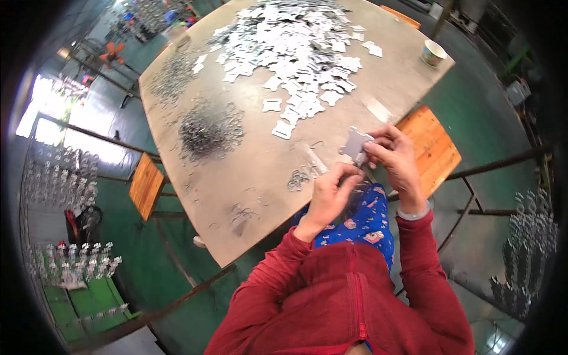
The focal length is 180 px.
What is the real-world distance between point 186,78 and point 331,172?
729mm

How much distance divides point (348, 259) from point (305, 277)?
0.347 feet

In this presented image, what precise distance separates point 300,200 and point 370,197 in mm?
350

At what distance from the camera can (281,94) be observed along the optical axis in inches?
19.63

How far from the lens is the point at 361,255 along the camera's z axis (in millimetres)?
386

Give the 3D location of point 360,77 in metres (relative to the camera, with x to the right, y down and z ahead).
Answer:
(0.222, -0.317, 0.460)

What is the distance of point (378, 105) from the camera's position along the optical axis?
43.9 centimetres

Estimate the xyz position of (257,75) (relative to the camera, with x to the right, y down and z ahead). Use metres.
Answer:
(-0.100, -0.350, 0.525)

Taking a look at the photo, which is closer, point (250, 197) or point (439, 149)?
point (250, 197)

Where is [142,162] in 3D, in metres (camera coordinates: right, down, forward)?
(-0.821, -0.102, 0.781)

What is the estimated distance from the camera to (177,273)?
1211 millimetres

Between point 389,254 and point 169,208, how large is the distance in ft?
5.542

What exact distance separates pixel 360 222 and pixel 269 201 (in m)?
0.318

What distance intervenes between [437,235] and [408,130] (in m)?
0.970

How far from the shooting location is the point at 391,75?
0.444 metres

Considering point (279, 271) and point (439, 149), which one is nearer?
point (279, 271)

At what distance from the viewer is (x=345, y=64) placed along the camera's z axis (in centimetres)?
46.6

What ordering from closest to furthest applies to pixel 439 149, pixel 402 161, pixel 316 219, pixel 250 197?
1. pixel 402 161
2. pixel 316 219
3. pixel 250 197
4. pixel 439 149

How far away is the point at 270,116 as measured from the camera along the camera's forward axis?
49.5 cm

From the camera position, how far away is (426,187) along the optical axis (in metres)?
0.525

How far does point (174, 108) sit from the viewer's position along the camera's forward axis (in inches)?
22.84

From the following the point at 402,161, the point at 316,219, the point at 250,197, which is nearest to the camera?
the point at 402,161

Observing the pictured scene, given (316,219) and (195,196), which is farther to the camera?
(195,196)
